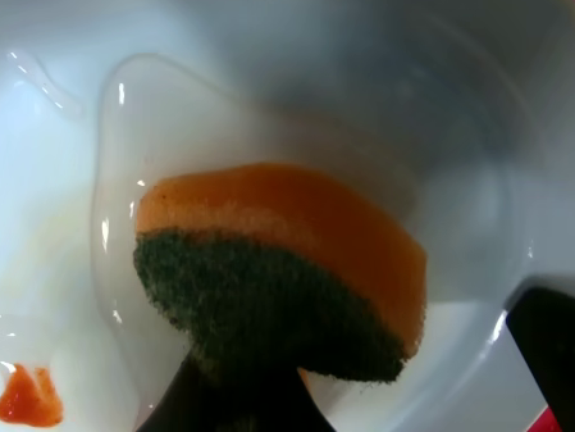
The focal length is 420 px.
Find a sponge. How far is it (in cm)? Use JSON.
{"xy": [281, 267], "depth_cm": 9.1}
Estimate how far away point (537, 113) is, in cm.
10.0
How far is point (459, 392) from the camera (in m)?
0.129
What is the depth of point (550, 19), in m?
0.088
